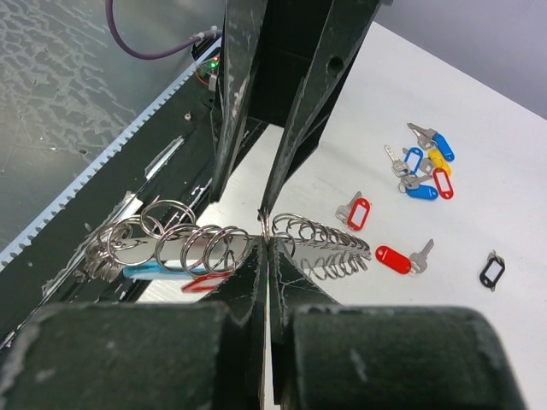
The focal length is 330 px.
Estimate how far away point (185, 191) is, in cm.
40.0
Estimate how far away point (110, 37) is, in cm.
46.7
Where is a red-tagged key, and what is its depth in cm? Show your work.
Position in the image: (386, 255)
Opposite edges: (376, 249), (410, 269)
Apparent size = sqrt((410 - 376)**2 + (269 - 249)**2) = 39 px
Real size ~ 4.9 cm
Distance from the camera = focal length * real size / apparent size = 330 * 4.9 / 39 = 41.5 cm
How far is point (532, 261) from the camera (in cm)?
45.9
